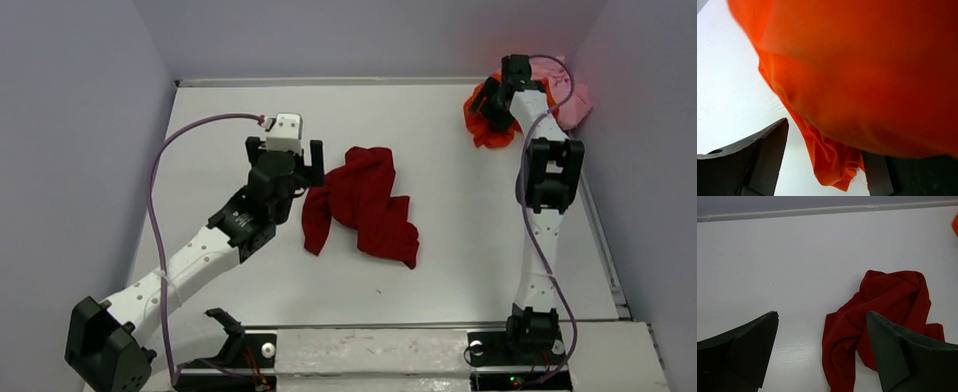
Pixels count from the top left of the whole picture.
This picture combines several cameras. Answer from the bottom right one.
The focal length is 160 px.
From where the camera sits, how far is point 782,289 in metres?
0.407

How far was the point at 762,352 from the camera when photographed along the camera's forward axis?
11.6 centimetres

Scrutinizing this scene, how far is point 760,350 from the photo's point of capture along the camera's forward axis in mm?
111

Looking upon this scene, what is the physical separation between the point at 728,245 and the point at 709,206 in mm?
163

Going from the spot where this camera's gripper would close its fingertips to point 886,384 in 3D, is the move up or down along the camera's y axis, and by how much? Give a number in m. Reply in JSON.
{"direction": "down", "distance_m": 0.041}

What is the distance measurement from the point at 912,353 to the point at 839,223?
501 millimetres

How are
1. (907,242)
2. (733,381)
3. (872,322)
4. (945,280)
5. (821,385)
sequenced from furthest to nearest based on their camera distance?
(907,242), (945,280), (821,385), (872,322), (733,381)

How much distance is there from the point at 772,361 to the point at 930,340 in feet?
1.087

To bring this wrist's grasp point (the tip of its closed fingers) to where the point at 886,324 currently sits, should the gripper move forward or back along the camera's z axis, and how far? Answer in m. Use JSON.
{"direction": "back", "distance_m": 0.044}

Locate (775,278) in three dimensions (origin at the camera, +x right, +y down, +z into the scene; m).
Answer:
(-0.139, -0.046, 0.420)

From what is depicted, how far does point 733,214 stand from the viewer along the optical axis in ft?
1.731

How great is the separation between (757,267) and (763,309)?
127mm

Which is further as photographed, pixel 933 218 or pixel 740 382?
pixel 933 218

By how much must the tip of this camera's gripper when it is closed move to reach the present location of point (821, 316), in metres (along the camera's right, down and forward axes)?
(-0.011, 0.032, 0.230)

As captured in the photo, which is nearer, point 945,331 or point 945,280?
point 945,331

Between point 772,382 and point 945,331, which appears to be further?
point 945,331

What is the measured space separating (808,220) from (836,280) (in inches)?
9.20

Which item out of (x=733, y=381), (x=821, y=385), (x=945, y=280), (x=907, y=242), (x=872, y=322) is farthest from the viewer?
(x=907, y=242)

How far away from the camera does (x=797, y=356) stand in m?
0.343

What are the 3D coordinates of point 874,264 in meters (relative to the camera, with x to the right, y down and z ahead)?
(0.128, -0.089, 0.441)

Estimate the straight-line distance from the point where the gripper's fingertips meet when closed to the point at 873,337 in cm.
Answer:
5.0

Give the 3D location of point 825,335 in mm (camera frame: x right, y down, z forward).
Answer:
(-8, 86, 357)

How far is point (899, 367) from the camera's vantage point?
82 mm

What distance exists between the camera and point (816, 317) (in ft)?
1.240

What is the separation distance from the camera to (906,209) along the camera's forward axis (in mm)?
531

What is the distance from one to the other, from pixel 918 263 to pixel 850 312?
28.1cm

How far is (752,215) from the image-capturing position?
1.728 ft
